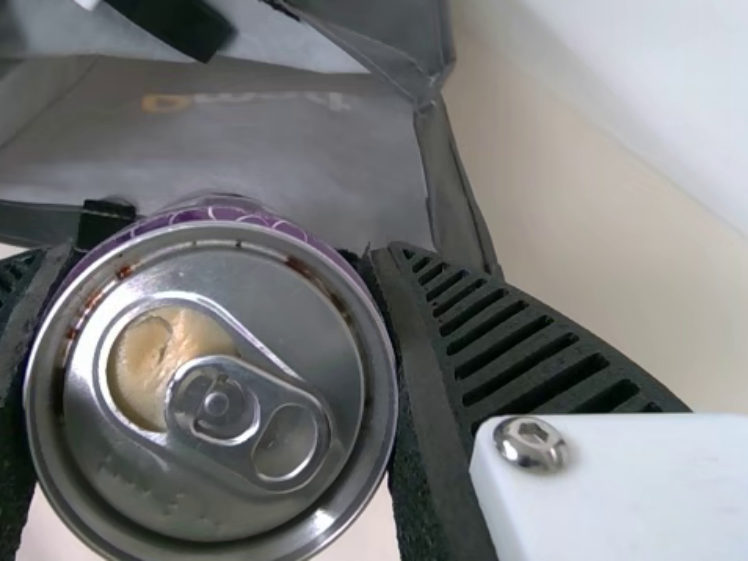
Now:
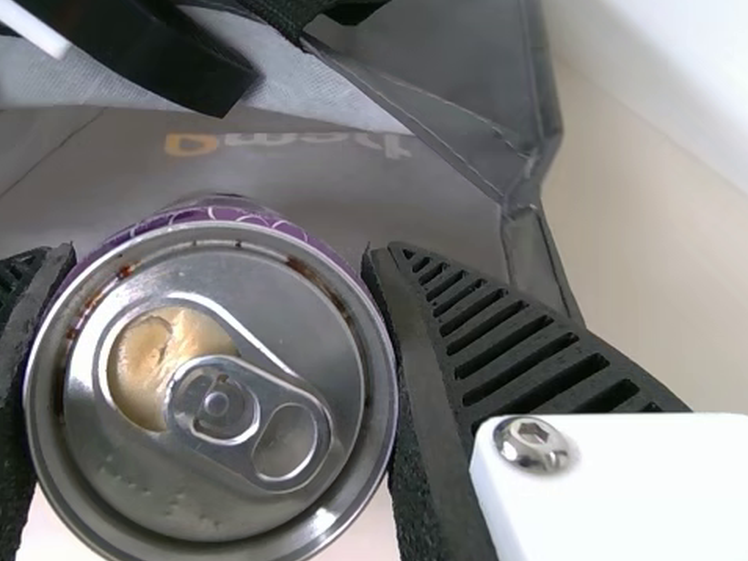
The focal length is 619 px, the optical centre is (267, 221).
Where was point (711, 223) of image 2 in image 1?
[590, 163]
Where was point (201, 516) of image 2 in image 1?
moved
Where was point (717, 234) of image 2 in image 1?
[594, 171]
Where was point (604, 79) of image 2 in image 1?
[507, 50]
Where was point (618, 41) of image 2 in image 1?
[516, 18]
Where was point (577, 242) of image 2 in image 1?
[487, 181]
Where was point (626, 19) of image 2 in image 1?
out of view
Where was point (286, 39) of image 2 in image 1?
out of view
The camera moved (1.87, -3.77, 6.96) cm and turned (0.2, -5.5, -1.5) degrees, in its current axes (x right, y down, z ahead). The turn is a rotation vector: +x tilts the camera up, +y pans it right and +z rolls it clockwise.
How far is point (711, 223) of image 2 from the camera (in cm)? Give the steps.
Match in image 1: (590, 163)
Lens distortion: small
With the camera's turn undone = (590, 163) rotated by (-0.2, 5.5, 1.5) degrees = (671, 172)
Shift in y = 172 - 223 = -51 px
Pixels from centre = 172 - 221 = -49 px
Depth = (focal length × move down - pixels from centre × move ahead) / shift = (619 × (-3.77) - (-49) × 6.96) / (-51) = (-2333.63 - (-341.04)) / (-51) = -1992.59 / (-51) = 39.1 cm
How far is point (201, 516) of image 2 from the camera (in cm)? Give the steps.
Match in image 1: it moved, so can't triangulate
Depth ≈ 9.0 cm
